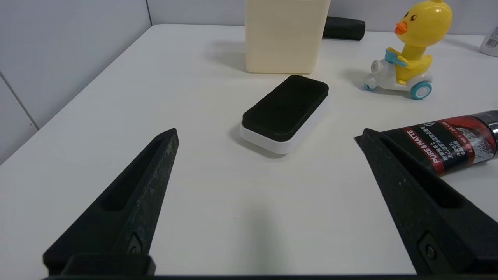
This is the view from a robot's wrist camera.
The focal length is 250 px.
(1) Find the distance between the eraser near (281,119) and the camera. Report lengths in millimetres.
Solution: 254 mm.
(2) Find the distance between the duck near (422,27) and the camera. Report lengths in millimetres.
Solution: 294 mm.
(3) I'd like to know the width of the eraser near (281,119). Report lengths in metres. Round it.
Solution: 0.06 m.
